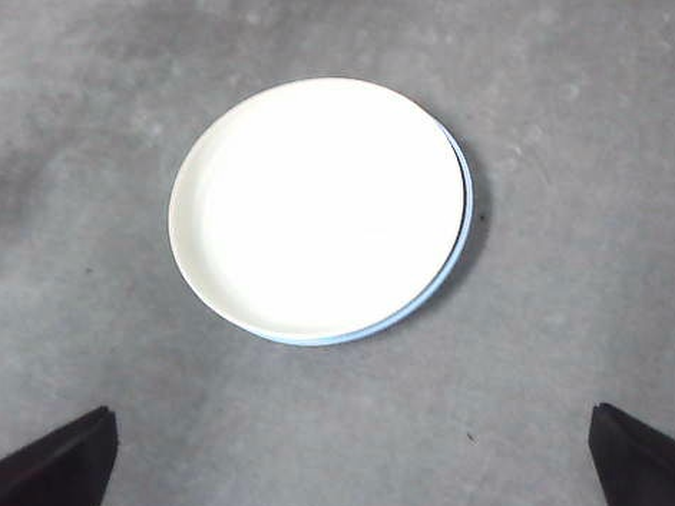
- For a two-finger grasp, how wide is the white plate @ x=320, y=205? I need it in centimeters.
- 19.9 centimeters
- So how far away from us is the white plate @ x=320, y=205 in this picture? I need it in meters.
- 0.467 meters
